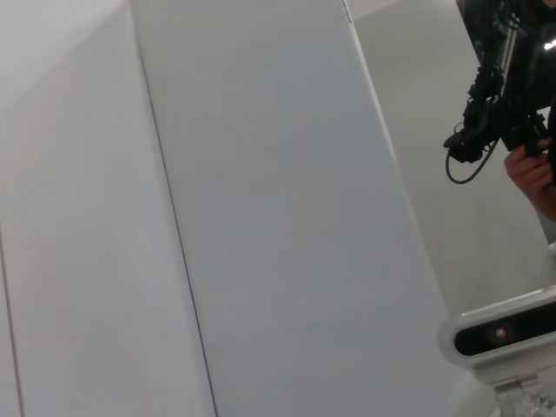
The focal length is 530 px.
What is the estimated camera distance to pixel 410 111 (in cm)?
182.8

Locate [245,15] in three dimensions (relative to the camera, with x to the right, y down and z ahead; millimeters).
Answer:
(-49, -363, 986)

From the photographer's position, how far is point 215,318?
89.4 centimetres

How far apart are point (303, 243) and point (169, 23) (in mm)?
517

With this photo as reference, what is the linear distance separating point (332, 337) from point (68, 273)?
405 millimetres

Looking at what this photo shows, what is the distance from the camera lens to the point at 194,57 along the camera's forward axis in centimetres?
100.7

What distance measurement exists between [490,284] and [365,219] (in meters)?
0.972

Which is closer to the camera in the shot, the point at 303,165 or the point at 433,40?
the point at 303,165

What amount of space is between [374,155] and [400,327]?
27.4cm

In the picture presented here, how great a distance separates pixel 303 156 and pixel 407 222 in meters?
0.205

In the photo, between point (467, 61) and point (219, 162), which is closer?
point (219, 162)

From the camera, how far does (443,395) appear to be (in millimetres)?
766

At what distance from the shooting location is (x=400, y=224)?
2.717ft

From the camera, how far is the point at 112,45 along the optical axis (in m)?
0.961

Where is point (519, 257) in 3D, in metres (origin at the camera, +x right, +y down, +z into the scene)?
(0.756, 0.143, 1.636)

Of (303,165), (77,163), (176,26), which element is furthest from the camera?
(176,26)

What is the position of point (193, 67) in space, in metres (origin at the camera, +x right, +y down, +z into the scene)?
(-0.149, -0.272, 1.004)

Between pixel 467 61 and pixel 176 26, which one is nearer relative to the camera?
pixel 176 26

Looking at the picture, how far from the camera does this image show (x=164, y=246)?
89.3 cm

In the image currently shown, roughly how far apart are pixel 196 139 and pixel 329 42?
292 millimetres

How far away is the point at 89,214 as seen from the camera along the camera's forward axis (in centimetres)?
72.8

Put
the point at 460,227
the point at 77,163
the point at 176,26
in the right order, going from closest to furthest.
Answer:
the point at 77,163 → the point at 176,26 → the point at 460,227

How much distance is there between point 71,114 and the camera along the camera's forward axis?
0.767 meters
